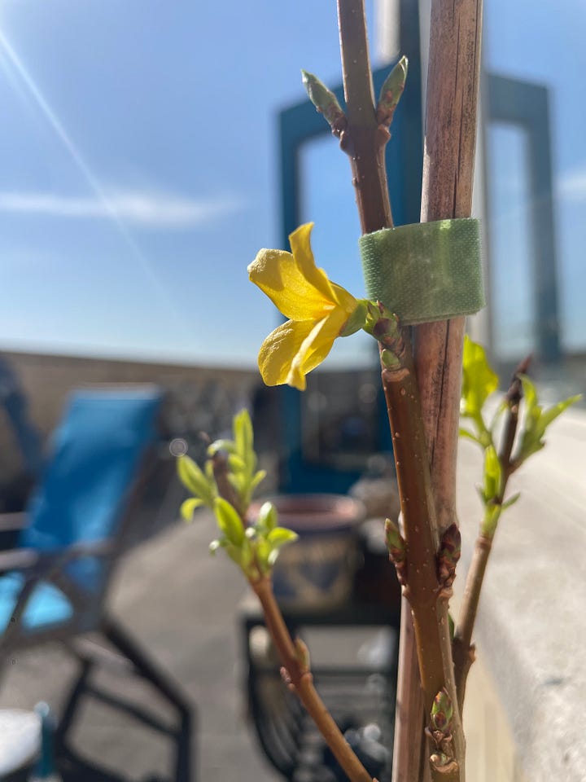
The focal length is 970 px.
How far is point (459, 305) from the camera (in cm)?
14.5
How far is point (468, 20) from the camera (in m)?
0.15
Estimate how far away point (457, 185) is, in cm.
14.9
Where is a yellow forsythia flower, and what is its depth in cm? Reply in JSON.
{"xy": [302, 310], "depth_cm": 14.1}
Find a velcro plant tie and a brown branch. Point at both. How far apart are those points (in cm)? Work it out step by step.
Velcro plant tie: pixel (425, 270), depth ≈ 14.4 cm
Brown branch: pixel (484, 542), depth ≈ 16.2 cm
Offset in the image plane ≈ 4.5 cm
Depth offset = 16.2 − 14.4 = 1.8 cm
Straight-line distance = √(offset in the image plane² + depth offset²) = √(4.5² + 1.8²) = 4.8 cm
